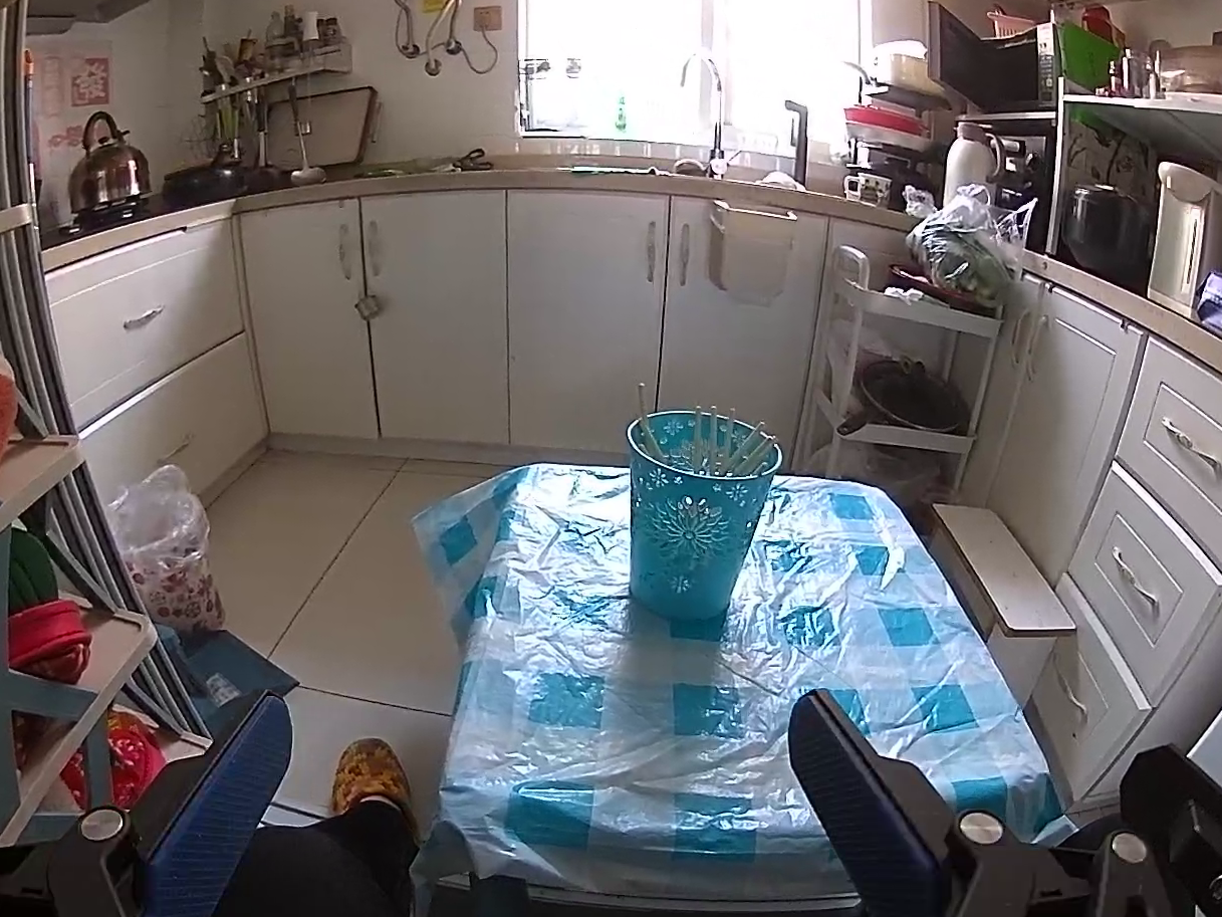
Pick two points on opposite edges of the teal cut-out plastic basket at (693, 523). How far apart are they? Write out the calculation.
True size ≈ 11.6 cm
Edges: (631, 496), (750, 541)
Size in the image = √((750 - 631)² + (541 - 496)²) = 127 px
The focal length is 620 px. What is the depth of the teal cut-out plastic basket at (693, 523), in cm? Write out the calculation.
Distance from the camera = focal length × true size / size in the image = 620 × 11.6 / 127 = 56.6 cm
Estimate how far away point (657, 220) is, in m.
1.288
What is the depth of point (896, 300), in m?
1.060
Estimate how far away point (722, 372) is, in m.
1.444
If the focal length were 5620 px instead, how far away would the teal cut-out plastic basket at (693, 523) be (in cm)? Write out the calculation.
Distance from the camera = focal length × true size / size in the image = 5620 × 11.6 / 127 = 513.3 cm
